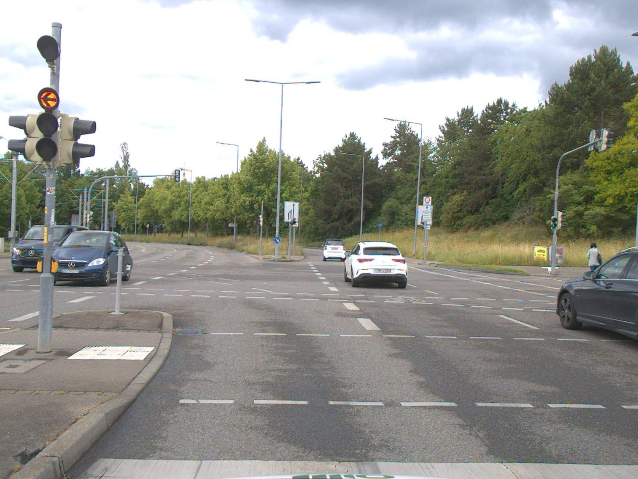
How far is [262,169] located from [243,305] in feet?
162

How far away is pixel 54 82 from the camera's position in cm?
781

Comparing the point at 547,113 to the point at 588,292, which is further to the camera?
the point at 547,113

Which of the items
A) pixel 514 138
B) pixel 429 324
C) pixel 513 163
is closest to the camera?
pixel 429 324

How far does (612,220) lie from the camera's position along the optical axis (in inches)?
1940

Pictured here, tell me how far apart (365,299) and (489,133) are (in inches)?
2386

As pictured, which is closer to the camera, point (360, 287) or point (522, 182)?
point (360, 287)

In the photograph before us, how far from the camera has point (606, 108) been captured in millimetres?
52498

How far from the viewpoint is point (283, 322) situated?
444 inches

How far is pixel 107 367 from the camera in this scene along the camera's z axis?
725 cm

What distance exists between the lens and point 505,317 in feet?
42.5

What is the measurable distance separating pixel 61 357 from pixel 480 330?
666 cm

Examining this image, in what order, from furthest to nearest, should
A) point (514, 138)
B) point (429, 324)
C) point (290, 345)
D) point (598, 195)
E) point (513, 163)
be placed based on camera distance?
point (513, 163) > point (514, 138) > point (598, 195) > point (429, 324) > point (290, 345)

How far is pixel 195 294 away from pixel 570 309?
30.4 feet

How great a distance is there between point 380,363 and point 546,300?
411 inches

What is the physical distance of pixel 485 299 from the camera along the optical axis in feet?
55.1

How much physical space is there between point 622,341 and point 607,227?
142 ft

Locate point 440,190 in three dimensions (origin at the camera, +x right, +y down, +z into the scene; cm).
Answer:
(1506, -575, 7986)

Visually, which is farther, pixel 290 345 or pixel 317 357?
pixel 290 345

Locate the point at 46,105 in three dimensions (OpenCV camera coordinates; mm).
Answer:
(-3222, -1502, 7557)

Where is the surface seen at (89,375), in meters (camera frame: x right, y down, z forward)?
(-2.44, 1.37, 6.81)

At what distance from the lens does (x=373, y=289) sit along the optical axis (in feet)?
65.2

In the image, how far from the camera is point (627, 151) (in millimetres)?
47887
